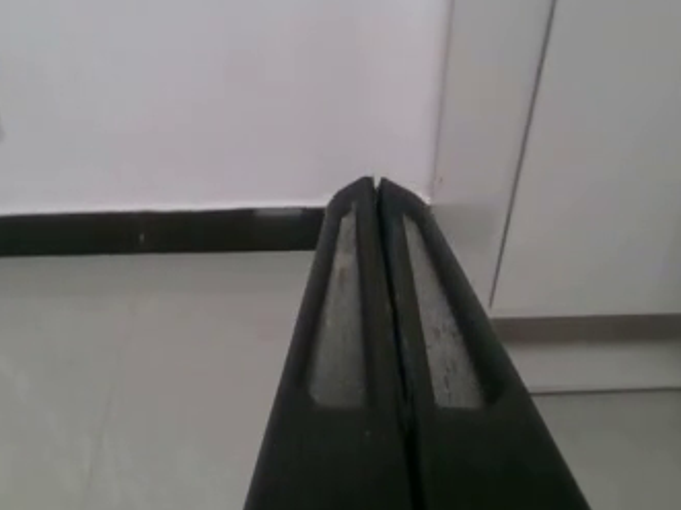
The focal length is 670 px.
What is the direct line distance between pixel (x=548, y=251) and pixel (x=326, y=40), in mm? Just the number.
=> 299
Could you work out the distance between pixel (x=301, y=13) and the tiled floor at (x=77, y=428), in mm? Just the number.
=> 457
Find the distance between pixel (x=675, y=301) and the camera. Use mm. Just the number.
=> 612
Depth of the tiled floor at (x=77, y=428) from the viewer, in mm? Just the number.
=> 641
quick check: pixel (x=95, y=295) or pixel (x=548, y=251) closer to cam?
=> pixel (x=548, y=251)
Distance of pixel (x=622, y=247) from the lens, in mm? Just the number.
=> 561
